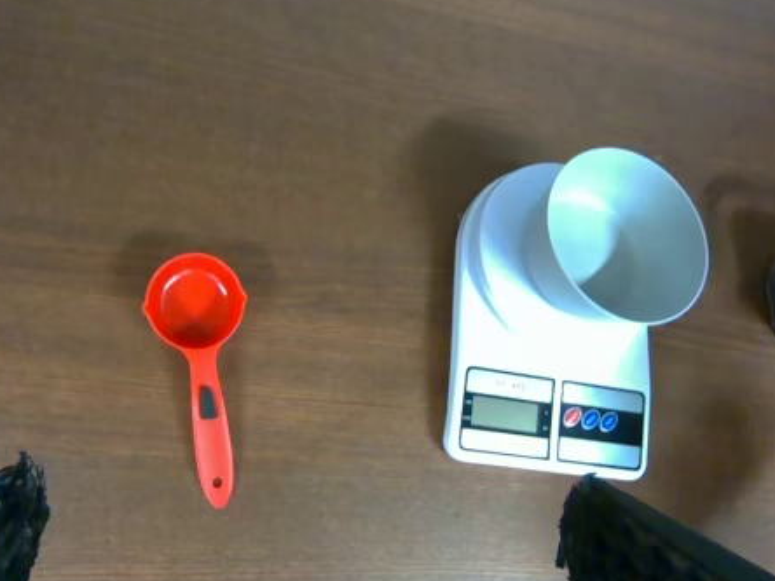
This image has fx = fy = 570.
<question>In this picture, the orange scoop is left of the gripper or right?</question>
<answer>For the orange scoop, it's left.</answer>
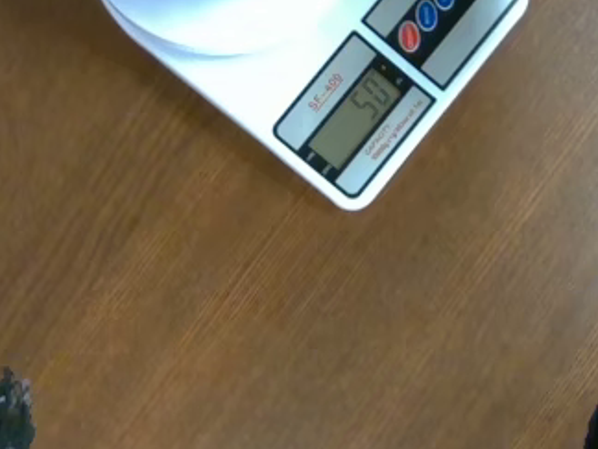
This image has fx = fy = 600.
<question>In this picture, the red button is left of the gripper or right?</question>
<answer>For the red button, it's right.</answer>
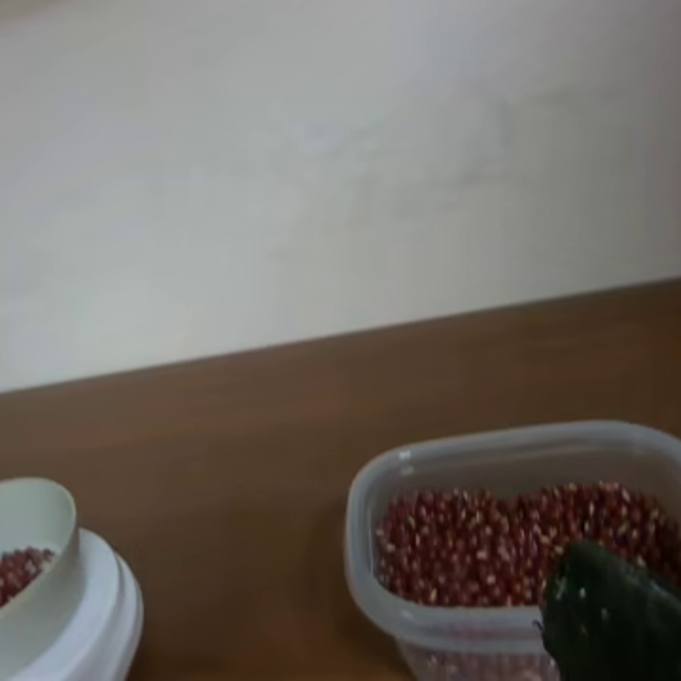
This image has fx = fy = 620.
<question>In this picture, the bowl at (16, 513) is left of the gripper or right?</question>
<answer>For the bowl at (16, 513), it's left.</answer>
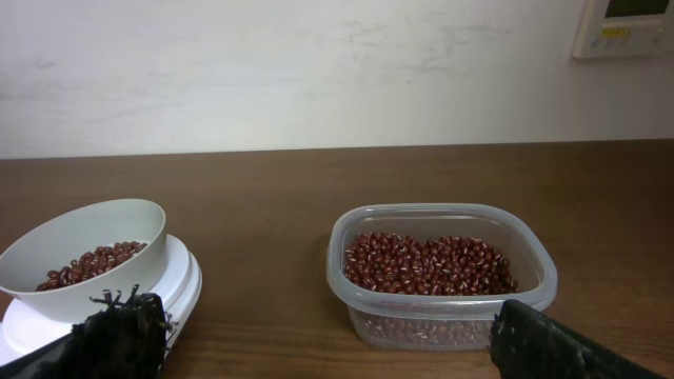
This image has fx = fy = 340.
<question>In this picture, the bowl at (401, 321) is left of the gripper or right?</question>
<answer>For the bowl at (401, 321), it's right.</answer>
